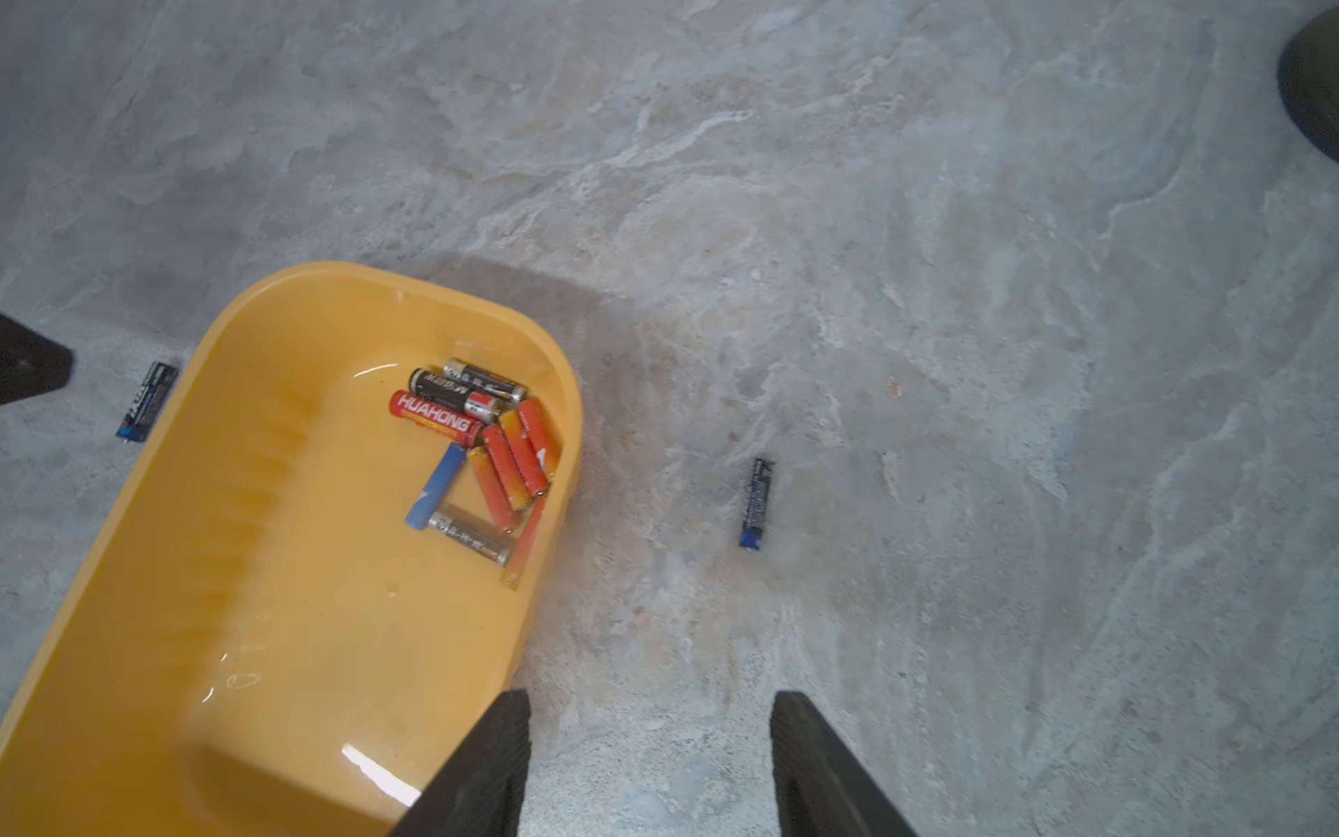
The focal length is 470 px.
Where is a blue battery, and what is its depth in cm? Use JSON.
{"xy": [439, 483], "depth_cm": 24.0}
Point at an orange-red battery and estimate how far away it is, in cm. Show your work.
Pixel: (495, 495)
Edges: (474, 448), (510, 531)
Span in the image = √((510 - 474)² + (531 - 448)²) = 90 px
Real span ≈ 4.4 cm
Depth = focal length × real span / span in the image = 470 × 4.4 / 90 = 23.0 cm
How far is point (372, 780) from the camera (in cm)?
21.6
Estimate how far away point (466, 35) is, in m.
0.32
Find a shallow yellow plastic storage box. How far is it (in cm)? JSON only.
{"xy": [281, 649], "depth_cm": 23.2}
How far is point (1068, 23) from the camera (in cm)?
29.6
